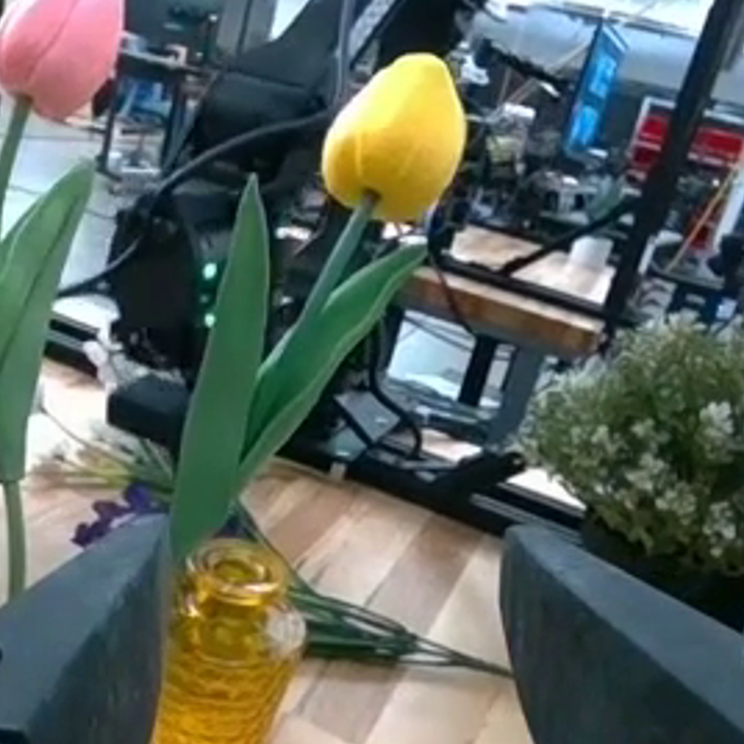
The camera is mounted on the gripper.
Q: Toward which side of the image, left or right, must the pink tulip at column 54, row 43 move to be horizontally centred?
A: Right
Q: Horizontally in the photo, is the path from the pink tulip at column 54, row 43 to the yellow tulip at column 392, row 145 to the right or to the left?
A: Right
Q: Is the width of the yellow tulip at column 392, row 145 smaller than 80 mm? Answer yes or no.
A: Yes
